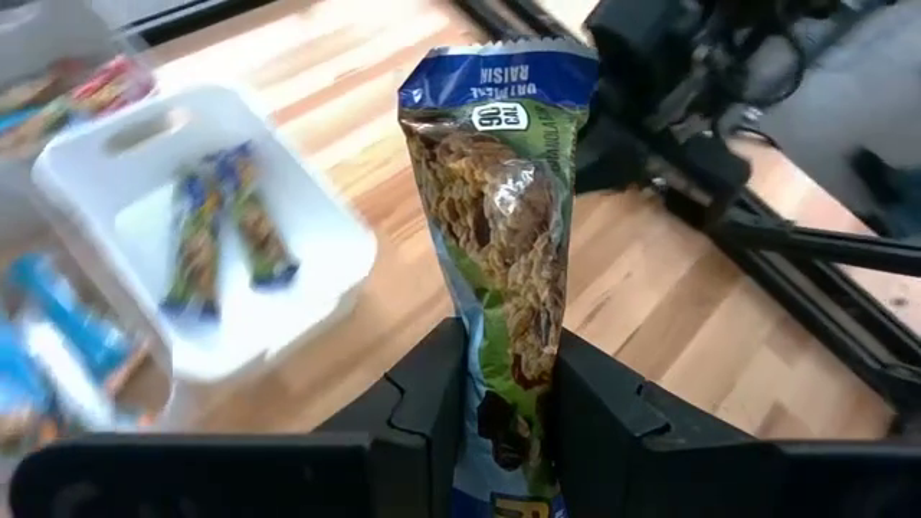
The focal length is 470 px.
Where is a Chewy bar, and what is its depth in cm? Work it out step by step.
Location: (274, 265)
Edge pixels: (227, 150), (279, 284)
Apparent size = √((279 - 227)² + (284 - 150)²) = 144 px
Actual size ≈ 12.4 cm
Distance from the camera = focal length · actual size / apparent size = 470 · 12.4 / 144 = 40.5 cm
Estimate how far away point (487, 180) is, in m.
0.082
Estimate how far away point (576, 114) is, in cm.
9.2
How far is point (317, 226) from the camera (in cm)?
38.9
